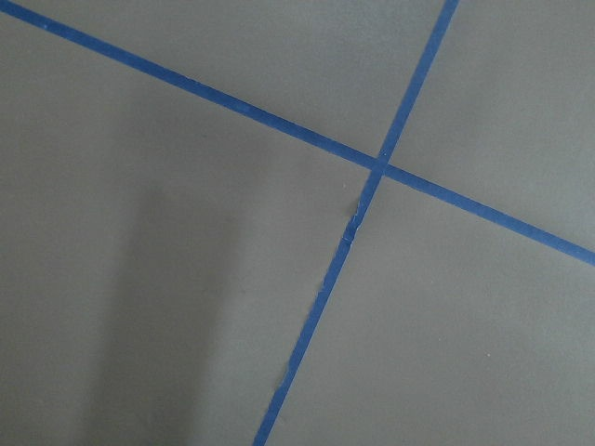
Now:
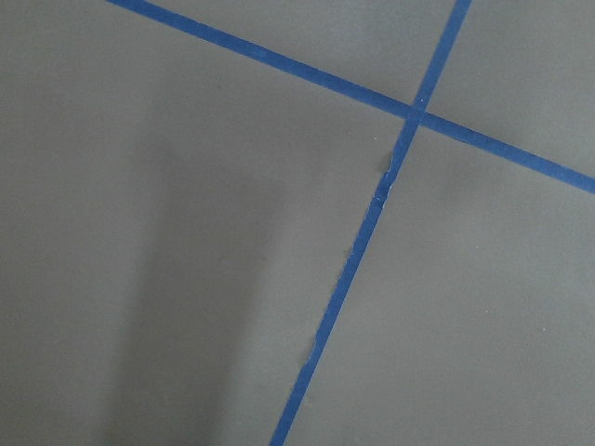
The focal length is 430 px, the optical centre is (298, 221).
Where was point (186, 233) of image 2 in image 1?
[171, 267]
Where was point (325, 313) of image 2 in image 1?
[298, 341]
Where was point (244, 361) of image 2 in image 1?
[222, 385]
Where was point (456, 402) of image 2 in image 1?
[413, 420]
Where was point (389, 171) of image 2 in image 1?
[356, 215]
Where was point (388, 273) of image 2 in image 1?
[354, 305]
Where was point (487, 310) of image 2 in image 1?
[440, 338]
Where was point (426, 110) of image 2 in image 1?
[388, 162]
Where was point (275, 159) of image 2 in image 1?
[255, 202]
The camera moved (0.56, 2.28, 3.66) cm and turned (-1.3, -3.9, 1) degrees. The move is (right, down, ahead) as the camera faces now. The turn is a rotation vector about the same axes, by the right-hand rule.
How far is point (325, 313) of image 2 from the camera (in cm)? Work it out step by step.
Match in image 1: (298, 341)
Lens distortion: small
With the camera's turn undone = (298, 341) rotated by (1.3, 3.9, -1) degrees = (329, 331)
Parallax in y = 331 - 313 = 18 px
Pixels from centre = 331 - 221 = 110 px
Depth = (focal length * move down - pixels from centre * move ahead) / parallax = (430 * 2.28 - 110 * 3.66) / 18 = (980.4 - 402.6) / 18 = 577.8 / 18 = 32.1 cm
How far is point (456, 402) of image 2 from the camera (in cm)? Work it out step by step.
Match in image 1: (413, 420)
Lens distortion: small
With the camera's turn undone = (413, 420) rotated by (1.3, 3.9, -1) degrees = (447, 410)
Parallax in x = 447 - 456 = -9 px, too small to triangulate
Depth by eye ≈ 33.0 cm
